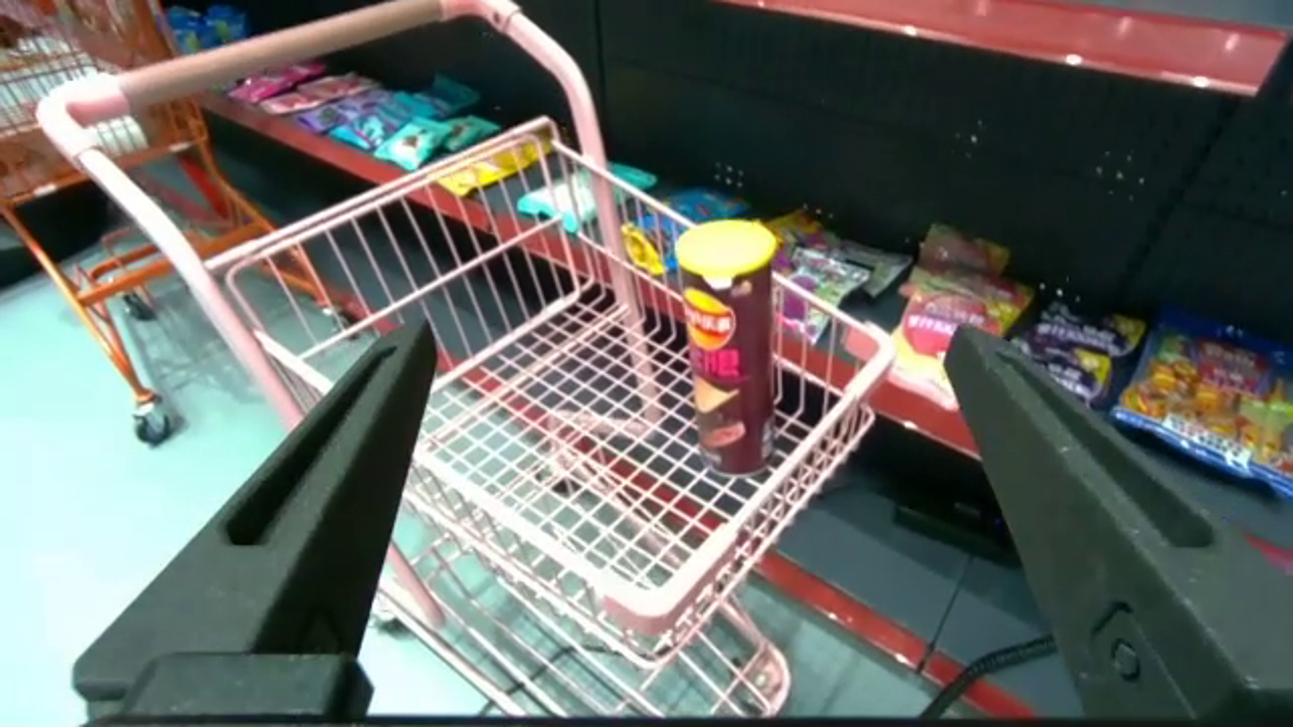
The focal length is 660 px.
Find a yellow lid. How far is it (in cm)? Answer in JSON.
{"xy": [724, 249], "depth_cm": 43.9}
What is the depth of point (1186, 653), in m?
0.064
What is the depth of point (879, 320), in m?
0.837
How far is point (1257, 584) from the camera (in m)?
0.067
